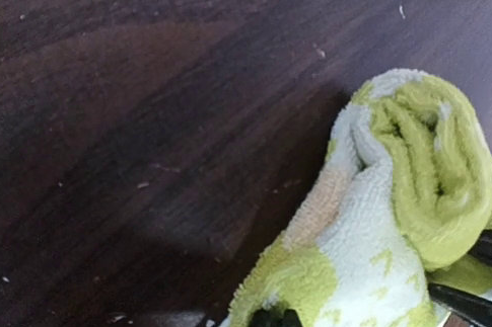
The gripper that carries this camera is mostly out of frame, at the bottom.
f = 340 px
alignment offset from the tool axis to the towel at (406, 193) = 0.039 m right and 0.034 m up
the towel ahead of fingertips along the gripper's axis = 0.019 m
